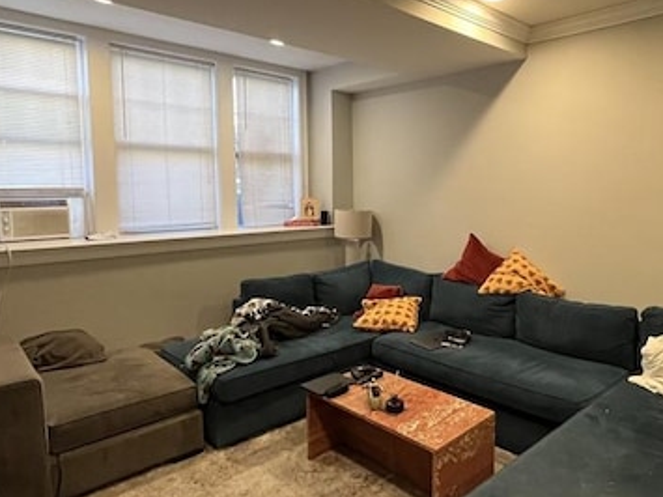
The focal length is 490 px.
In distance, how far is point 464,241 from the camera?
13.4 ft

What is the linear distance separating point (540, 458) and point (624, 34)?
8.64ft

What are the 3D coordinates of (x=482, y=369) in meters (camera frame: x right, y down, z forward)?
(0.90, 0.71, 2.80)

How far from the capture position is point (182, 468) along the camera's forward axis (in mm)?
2857

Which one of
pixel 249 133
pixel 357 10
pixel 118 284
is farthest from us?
pixel 249 133

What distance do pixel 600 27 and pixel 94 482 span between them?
3.90m

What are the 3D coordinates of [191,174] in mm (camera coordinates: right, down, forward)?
(-1185, -665, 4594)

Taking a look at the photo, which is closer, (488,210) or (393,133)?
(488,210)

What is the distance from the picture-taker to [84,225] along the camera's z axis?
4.11 metres

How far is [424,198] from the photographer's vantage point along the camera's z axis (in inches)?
173

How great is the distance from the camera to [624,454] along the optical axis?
5.90 feet

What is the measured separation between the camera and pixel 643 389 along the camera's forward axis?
2.31 metres

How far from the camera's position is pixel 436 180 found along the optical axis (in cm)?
426

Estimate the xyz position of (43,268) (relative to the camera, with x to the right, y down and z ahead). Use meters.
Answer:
(-1.88, 0.12, 3.69)

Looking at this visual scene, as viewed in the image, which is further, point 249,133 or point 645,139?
point 249,133

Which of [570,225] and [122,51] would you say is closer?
[570,225]

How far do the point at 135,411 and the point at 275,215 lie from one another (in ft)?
8.84

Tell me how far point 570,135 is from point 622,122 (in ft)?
1.22

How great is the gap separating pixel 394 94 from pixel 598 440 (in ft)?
11.6

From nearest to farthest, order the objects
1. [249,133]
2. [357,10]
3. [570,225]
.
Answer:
[357,10] < [570,225] < [249,133]

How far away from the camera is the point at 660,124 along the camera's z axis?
8.89 ft

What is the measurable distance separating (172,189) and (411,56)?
92.2 inches

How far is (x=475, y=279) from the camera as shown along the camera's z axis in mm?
3731
